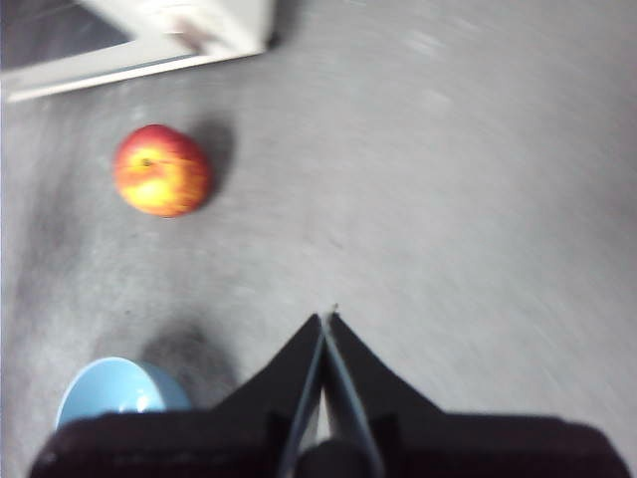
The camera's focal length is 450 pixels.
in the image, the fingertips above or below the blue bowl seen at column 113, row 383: above
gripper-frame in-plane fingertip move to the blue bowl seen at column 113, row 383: 173 millimeters left and 173 millimeters down
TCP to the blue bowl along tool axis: 186 millimeters
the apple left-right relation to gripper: left
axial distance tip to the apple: 233 millimeters
